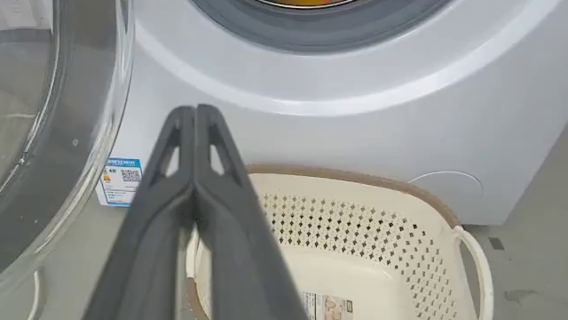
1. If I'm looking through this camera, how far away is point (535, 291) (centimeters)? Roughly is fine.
70
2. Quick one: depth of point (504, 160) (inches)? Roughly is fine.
24
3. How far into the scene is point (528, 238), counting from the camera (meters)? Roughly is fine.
0.76
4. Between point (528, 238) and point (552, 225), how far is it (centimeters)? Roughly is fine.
5
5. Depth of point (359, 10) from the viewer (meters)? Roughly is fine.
0.50
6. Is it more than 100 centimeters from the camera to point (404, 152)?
no
